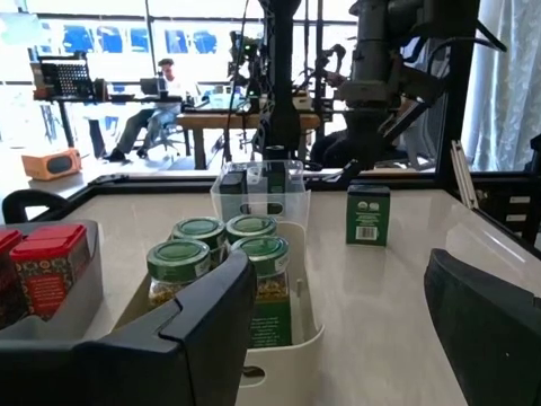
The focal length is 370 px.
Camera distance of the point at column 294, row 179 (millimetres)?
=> Approximately 631 millimetres
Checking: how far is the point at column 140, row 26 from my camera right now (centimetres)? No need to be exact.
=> Approximately 329 centimetres
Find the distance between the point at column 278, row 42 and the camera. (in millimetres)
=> Approximately 650 millimetres
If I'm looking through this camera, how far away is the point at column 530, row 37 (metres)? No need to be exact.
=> Approximately 2.13 metres
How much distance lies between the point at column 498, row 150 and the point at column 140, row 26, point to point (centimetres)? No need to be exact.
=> Approximately 309 centimetres
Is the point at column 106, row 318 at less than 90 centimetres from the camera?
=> Yes
